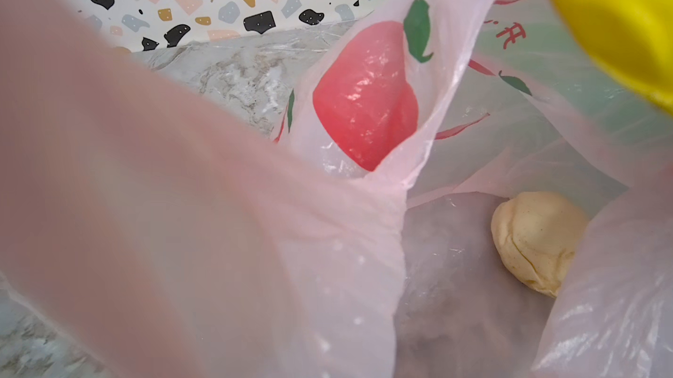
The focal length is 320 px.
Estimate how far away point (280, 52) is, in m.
0.528
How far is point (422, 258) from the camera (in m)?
0.296
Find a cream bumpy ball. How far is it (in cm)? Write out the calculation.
Location: (537, 247)
Edge pixels: (515, 277), (552, 192)
Apparent size = sqrt((552 - 515)**2 + (277 - 192)**2) = 93 px
True size ~ 7.1 cm
Depth = focal length * true size / apparent size = 320 * 7.1 / 93 = 24.4 cm
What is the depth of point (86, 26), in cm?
51.5
